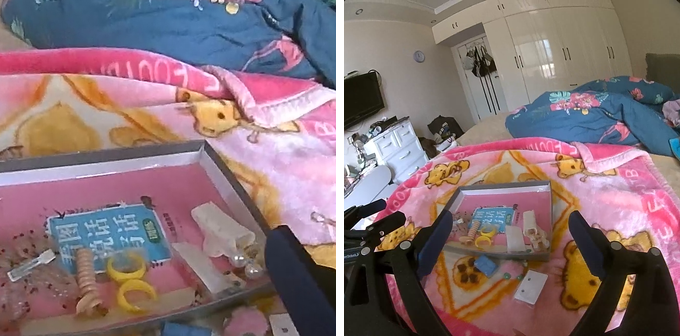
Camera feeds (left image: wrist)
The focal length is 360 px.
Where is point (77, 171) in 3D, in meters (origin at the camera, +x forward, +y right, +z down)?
(0.441, -0.114, 0.004)

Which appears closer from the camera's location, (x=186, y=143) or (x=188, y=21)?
(x=186, y=143)

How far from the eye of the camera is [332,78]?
74.1 centimetres

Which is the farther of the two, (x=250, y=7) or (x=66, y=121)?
(x=250, y=7)

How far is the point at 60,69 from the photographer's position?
2.041ft

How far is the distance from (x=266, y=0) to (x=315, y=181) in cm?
39.7

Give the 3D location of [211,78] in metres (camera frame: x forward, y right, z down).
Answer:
(0.632, 0.081, -0.160)

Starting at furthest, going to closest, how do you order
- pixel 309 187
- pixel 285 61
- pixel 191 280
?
pixel 285 61 > pixel 309 187 > pixel 191 280

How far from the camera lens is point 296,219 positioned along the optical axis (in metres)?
0.435

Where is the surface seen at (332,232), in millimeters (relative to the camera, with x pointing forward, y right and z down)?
(421, 211, 84)

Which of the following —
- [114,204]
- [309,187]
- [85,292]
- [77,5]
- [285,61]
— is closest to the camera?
[85,292]

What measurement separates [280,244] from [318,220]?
367 millimetres

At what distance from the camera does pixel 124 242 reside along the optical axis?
377 mm

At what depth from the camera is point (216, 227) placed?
36.8cm

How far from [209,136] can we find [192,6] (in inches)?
10.76

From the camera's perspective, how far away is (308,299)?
87 millimetres

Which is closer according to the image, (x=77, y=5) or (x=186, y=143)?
(x=186, y=143)

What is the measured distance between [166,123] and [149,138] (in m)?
0.043

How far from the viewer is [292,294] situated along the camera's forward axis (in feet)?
0.316

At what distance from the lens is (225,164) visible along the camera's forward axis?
1.506 feet

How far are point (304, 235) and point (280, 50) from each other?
18.85 inches

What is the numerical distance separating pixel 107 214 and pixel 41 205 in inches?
3.09

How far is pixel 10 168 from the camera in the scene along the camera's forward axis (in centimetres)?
40.6
